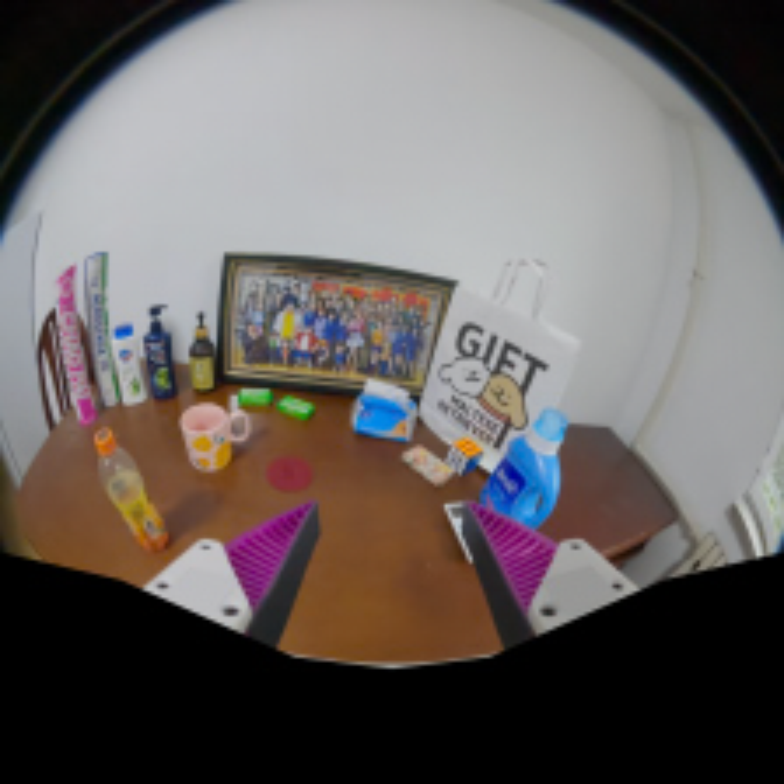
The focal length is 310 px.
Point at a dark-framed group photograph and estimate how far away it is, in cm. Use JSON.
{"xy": [327, 323], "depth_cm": 76.3}
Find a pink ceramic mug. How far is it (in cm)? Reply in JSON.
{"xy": [197, 421], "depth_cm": 51.8}
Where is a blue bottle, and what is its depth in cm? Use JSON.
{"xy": [526, 484], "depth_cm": 45.9}
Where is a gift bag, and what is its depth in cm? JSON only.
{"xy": [495, 369], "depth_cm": 61.3}
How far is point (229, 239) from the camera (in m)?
0.669
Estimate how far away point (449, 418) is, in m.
0.719
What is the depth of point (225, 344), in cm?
72.1
